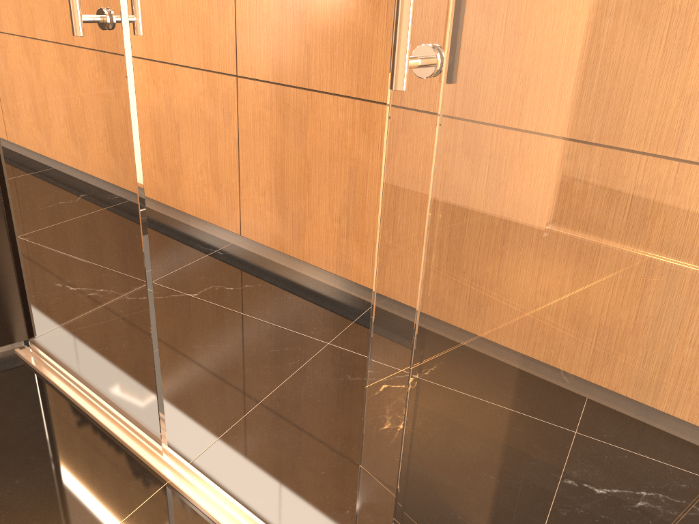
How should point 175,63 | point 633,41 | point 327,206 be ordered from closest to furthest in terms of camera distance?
point 633,41, point 327,206, point 175,63

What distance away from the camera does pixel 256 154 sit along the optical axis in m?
3.00

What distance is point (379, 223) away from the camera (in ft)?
3.37

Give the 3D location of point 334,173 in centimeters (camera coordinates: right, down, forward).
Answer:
(-7, -39, 270)

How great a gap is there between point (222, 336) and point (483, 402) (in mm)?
1735

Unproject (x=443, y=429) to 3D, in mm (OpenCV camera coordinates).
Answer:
(159, 284, 1027)

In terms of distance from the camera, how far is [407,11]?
0.80 meters

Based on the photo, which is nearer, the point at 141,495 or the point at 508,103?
the point at 508,103

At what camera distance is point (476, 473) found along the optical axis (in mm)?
1006

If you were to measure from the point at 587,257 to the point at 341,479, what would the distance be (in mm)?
1272

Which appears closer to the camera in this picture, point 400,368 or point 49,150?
point 400,368

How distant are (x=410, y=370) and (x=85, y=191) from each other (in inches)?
44.0

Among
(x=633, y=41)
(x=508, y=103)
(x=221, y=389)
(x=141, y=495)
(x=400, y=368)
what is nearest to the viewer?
(x=633, y=41)

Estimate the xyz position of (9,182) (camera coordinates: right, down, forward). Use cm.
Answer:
(-112, -26, 200)

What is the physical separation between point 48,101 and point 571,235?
148 cm

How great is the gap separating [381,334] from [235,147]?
2.20 metres

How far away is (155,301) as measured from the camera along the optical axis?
2.76 metres

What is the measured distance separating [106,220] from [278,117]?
1.35 m

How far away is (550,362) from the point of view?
86cm

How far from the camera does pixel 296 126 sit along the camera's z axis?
2.77 m

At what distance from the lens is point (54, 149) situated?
67.9 inches

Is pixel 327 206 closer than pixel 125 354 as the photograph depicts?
No

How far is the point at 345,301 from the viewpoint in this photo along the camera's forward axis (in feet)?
9.36
